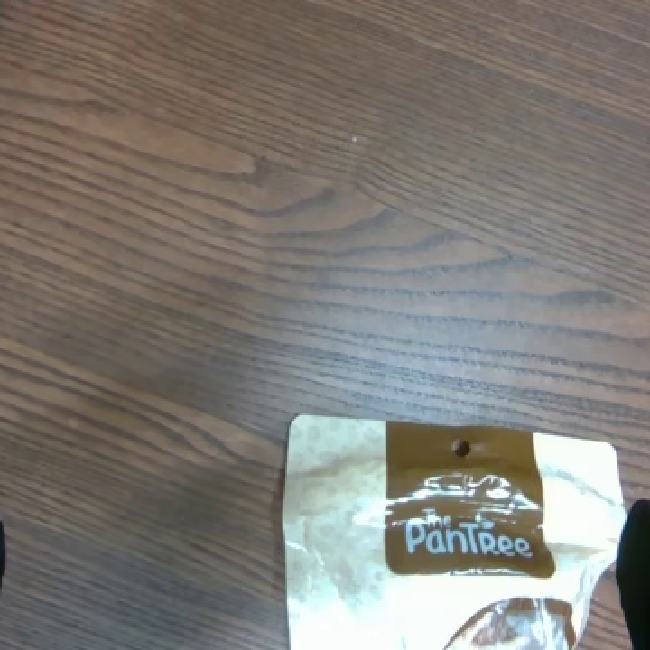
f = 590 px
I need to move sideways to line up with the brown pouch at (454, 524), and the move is 6.5 centimetres to the right.
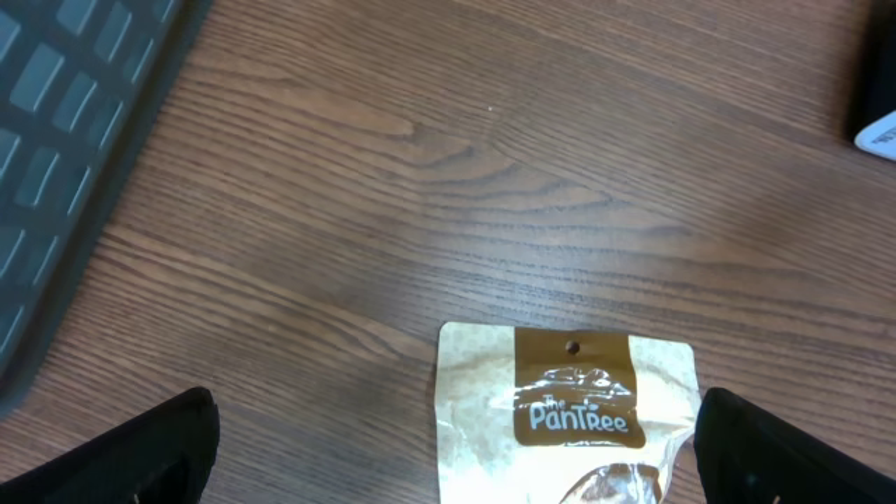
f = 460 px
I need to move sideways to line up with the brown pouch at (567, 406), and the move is 6.5 centimetres to the right.
